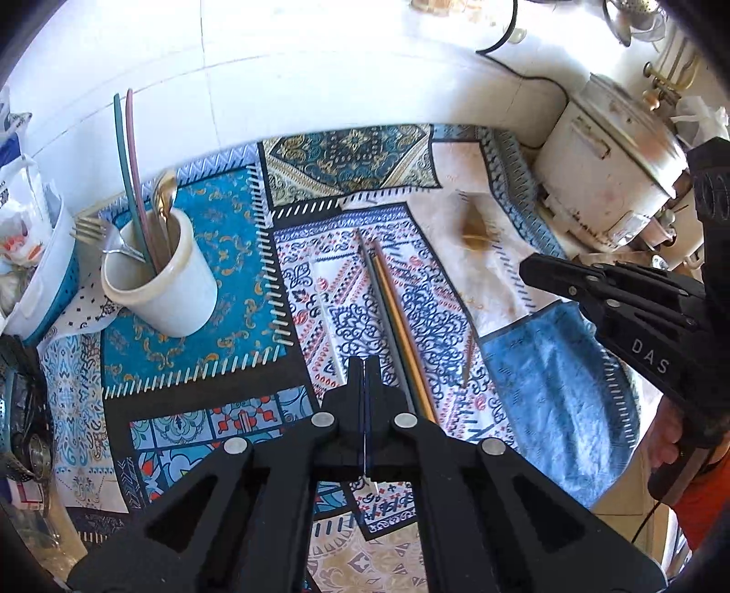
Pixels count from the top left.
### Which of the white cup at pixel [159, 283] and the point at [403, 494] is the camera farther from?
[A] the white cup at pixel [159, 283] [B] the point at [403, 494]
[B]

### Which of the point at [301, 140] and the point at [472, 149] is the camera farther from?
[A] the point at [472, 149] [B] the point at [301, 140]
[A]

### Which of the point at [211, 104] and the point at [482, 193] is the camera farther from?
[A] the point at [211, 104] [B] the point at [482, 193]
[B]

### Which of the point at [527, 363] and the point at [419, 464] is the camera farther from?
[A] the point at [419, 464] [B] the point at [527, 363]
[B]

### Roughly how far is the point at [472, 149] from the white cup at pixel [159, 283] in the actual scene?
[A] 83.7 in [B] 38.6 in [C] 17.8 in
[C]

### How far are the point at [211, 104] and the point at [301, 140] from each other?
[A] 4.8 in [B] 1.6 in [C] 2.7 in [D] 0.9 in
[A]

